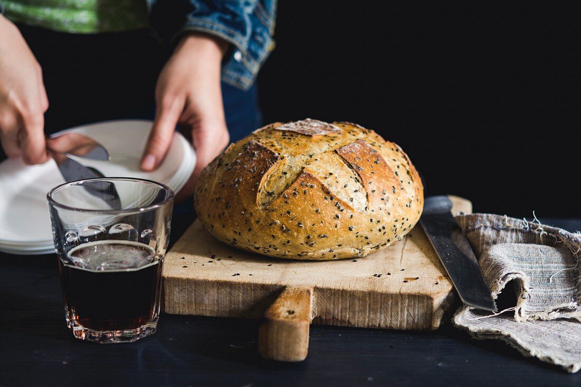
Would you say the drinking glass lies more than 400 mm from where the camera is? Answer yes or no. Answer: yes
Please report the distance between the lens and the round country bread loaf at 309,191. Answer: 672 mm
Estimate the distance between the camera and the surface at 131,45. Answer: 929 mm
Is the distance from the camera to the surface at 431,281 smaller than the distance from the camera to the surface at 236,13? Answer yes or no. Answer: yes
the depth at the surface at 323,172? Answer: 683 mm
